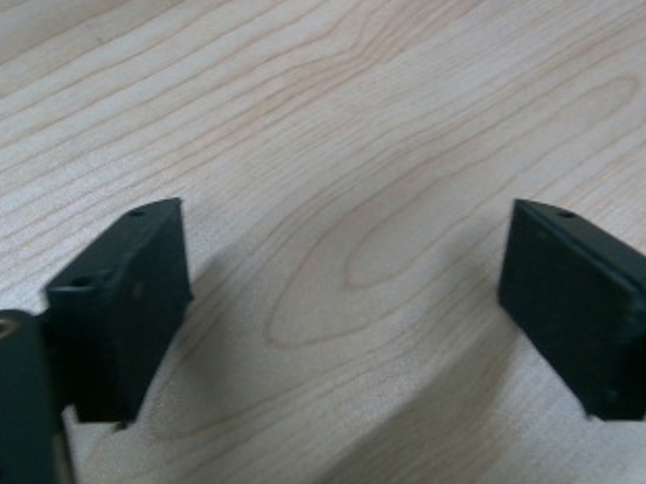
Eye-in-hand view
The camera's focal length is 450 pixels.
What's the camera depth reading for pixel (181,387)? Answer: 9.5 centimeters.
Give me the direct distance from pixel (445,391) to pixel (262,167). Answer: 6.9 centimeters.
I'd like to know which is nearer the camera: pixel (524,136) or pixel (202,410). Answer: Pixel (202,410).
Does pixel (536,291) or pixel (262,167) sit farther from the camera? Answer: Pixel (262,167).
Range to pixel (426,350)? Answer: 9.9 centimeters.
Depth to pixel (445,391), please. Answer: 9.6 centimeters.
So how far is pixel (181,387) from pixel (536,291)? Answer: 7.4 centimeters.
